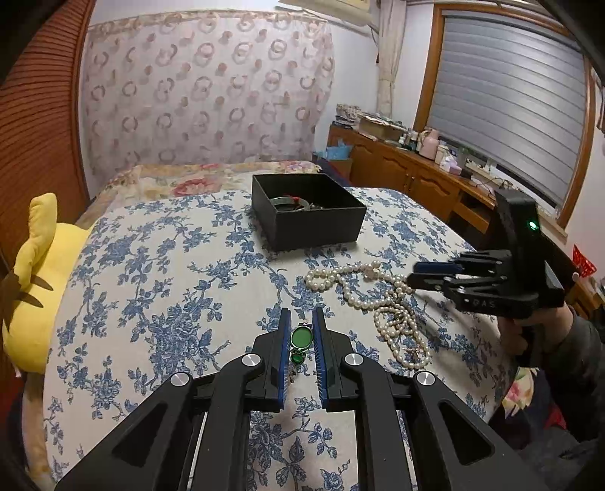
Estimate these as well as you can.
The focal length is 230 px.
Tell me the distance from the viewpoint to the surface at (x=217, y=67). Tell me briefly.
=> Maybe 1.4 m.
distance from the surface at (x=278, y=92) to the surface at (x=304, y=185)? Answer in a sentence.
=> I'd say 1.9 m.
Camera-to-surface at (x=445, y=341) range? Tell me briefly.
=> Roughly 0.2 m from the viewpoint.
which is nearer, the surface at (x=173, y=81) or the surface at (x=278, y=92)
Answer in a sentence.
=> The nearer one is the surface at (x=173, y=81).
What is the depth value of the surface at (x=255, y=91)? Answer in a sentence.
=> It's 1.6 m away.
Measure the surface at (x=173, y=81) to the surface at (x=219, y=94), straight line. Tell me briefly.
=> Looks like 0.4 m.
